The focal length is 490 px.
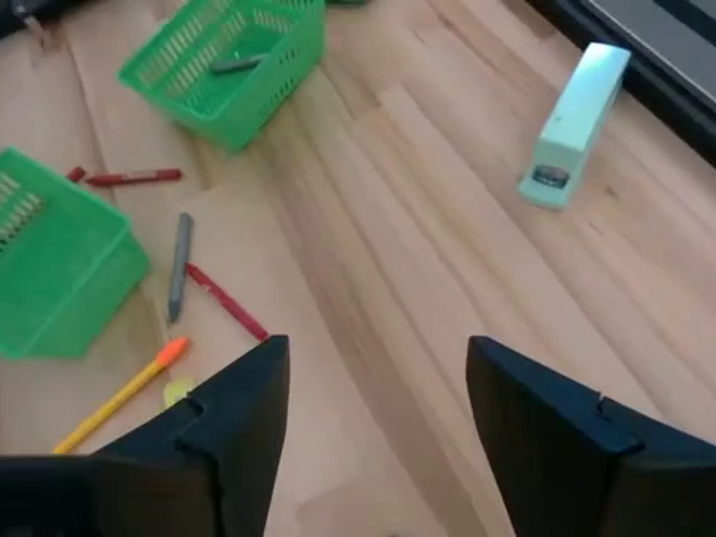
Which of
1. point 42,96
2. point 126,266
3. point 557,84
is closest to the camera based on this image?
point 126,266

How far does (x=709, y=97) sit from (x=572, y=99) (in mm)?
101

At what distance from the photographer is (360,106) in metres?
0.398

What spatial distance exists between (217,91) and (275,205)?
13.9 centimetres

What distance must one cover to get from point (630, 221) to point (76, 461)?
1.155 ft

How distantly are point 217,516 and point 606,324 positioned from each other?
11.41 inches

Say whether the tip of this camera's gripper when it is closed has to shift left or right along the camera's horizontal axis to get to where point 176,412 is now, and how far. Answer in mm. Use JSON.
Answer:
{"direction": "left", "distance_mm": 31}

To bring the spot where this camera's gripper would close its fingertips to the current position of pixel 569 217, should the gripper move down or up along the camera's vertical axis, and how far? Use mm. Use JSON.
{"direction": "up", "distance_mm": 54}

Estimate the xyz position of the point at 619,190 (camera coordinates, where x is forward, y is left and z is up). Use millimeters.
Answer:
(333, -176, 53)

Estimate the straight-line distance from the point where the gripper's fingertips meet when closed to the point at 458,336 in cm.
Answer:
20.6

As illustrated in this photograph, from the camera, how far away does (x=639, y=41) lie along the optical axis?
362mm

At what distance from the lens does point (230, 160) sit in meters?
0.395

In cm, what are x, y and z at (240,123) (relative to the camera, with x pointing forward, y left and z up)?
(37.3, 9.1, 11.3)

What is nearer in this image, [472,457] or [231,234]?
[472,457]

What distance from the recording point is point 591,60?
0.335 meters

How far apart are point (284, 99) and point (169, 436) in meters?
0.388

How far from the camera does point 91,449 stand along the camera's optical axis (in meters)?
0.307

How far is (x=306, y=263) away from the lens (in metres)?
0.343

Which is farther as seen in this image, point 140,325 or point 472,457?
point 140,325

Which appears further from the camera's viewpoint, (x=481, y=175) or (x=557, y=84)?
(x=557, y=84)

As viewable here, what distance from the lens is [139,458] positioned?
55mm

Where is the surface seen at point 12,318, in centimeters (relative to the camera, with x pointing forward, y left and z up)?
(35.0, 26.0, -3.8)

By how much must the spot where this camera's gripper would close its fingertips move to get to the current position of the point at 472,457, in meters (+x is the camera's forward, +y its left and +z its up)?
(0.166, -0.059, -0.087)

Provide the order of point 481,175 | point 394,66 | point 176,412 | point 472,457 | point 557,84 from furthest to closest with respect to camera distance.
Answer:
1. point 394,66
2. point 557,84
3. point 481,175
4. point 472,457
5. point 176,412

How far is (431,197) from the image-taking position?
1.153ft

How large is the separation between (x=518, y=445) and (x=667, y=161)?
32.8 cm

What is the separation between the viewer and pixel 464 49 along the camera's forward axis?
408 mm
